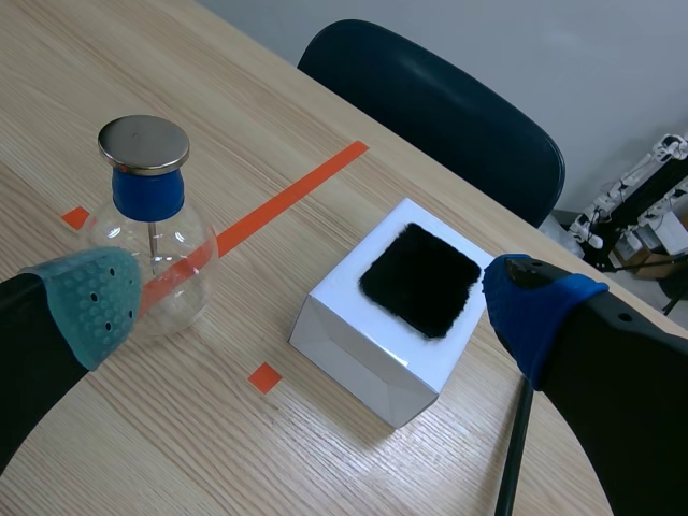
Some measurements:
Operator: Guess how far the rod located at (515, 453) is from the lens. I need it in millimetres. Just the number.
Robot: 336
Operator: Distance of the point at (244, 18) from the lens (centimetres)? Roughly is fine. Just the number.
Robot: 127
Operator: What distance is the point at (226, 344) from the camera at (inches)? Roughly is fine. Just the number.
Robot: 13
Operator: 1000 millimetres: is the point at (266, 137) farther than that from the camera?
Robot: Nope
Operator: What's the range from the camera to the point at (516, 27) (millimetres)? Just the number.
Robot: 1191
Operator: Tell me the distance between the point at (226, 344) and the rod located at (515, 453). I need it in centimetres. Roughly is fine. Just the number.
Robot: 25
